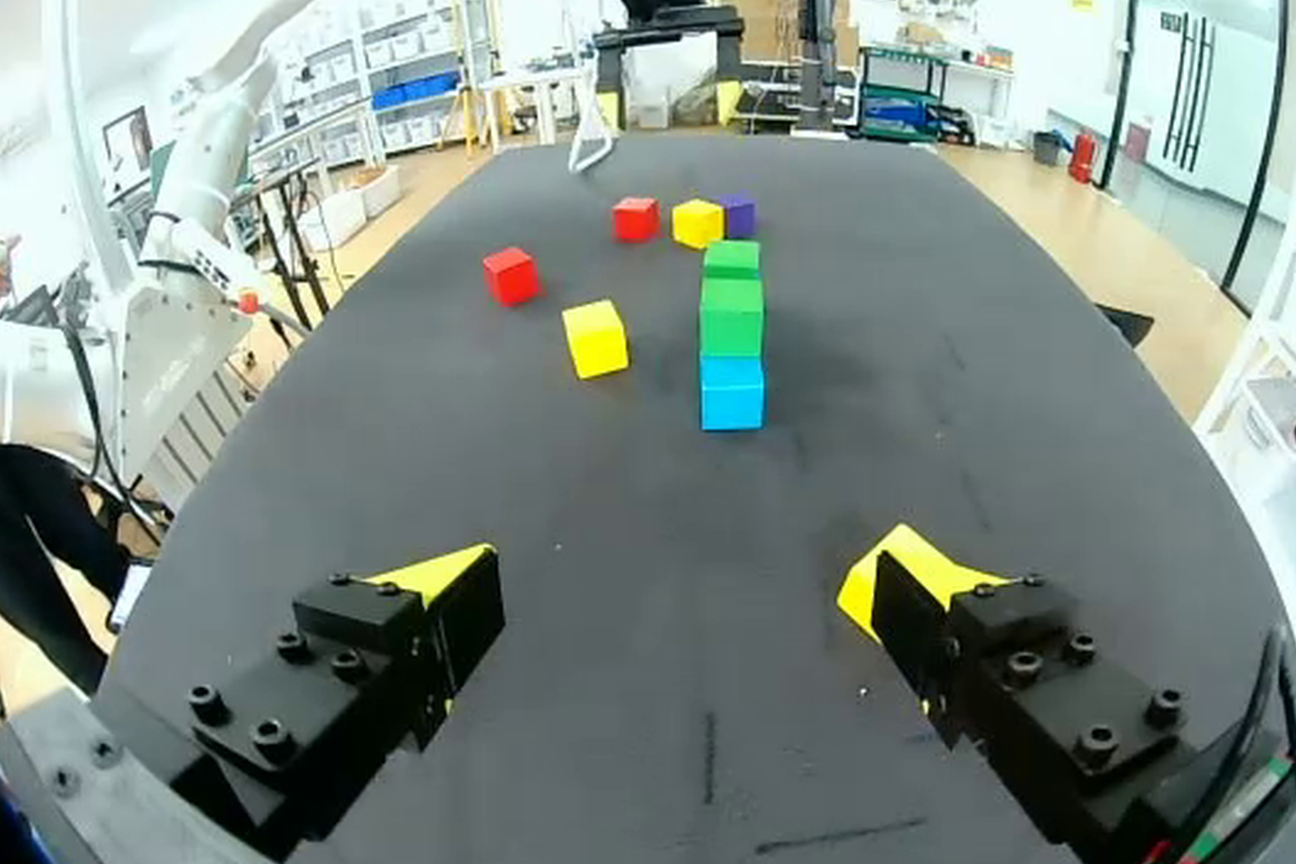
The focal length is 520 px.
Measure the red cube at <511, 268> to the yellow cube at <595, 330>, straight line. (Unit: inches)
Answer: 4.5
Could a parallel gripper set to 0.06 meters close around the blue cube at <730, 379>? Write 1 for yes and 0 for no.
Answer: 1
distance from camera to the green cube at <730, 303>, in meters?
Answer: 0.247
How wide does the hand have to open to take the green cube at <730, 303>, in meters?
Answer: 0.029
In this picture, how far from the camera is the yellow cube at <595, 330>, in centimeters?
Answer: 28.2
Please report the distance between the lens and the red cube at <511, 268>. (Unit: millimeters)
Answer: 348
